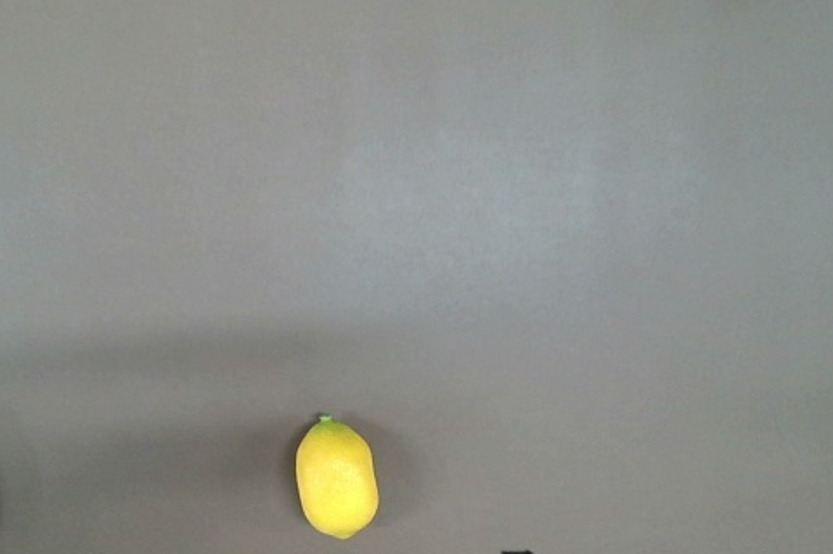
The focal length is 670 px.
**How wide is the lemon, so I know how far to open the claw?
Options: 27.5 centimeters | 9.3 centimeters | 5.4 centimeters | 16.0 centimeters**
5.4 centimeters

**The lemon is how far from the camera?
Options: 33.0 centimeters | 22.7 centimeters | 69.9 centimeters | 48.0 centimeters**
48.0 centimeters

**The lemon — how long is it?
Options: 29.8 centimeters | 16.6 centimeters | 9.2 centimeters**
9.2 centimeters

